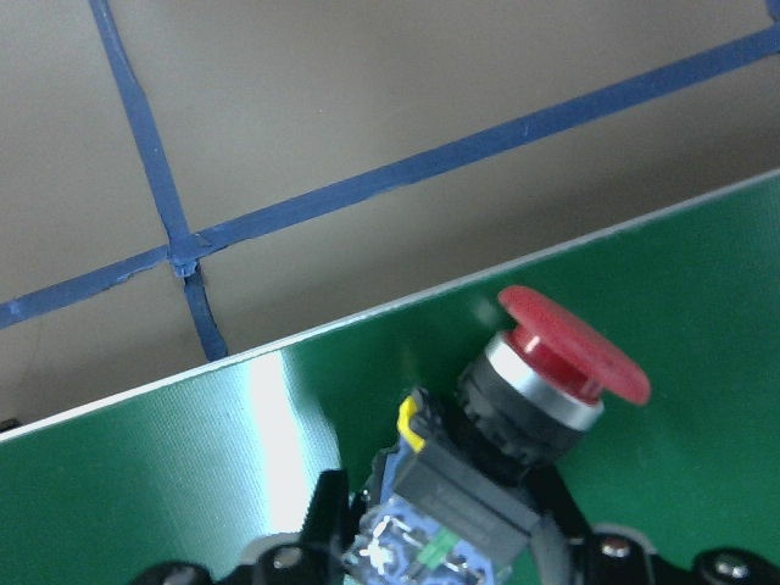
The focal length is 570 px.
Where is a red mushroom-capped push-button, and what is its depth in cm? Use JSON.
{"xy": [578, 362], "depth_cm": 13.1}
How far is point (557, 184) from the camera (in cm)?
21.8
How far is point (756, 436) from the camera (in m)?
0.15
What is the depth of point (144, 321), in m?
0.24
